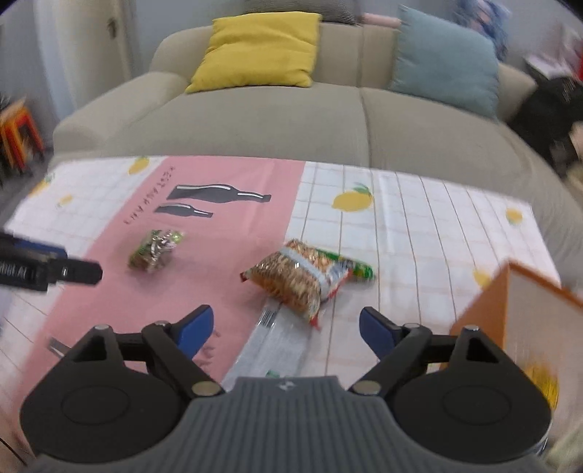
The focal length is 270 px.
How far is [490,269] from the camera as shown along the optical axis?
0.306 metres

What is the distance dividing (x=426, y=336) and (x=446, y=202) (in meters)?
0.405

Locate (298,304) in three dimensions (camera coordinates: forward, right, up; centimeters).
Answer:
(24.4, 1.1, -5.5)

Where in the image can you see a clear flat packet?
[275,336]

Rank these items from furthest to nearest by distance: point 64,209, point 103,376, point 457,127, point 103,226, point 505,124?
point 505,124 > point 457,127 > point 64,209 > point 103,226 > point 103,376

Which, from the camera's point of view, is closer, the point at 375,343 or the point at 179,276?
the point at 375,343

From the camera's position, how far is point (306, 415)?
0.146 ft

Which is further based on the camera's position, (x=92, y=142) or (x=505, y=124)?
(x=505, y=124)

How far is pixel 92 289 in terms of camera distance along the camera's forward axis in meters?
0.290

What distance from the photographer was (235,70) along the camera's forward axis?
77.6cm

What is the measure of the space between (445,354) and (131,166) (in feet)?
2.020

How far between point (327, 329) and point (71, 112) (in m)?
2.657

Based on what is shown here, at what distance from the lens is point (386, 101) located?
74.2cm

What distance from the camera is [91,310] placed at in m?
0.268

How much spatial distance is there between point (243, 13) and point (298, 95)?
661mm

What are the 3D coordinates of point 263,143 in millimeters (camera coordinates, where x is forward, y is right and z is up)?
(542, -49, 210)

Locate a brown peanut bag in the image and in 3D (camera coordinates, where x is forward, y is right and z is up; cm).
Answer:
(299,278), at (24.7, 1.1, -3.1)

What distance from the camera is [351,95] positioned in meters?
0.775

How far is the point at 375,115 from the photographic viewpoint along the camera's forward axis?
0.664m

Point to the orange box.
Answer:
(525, 320)
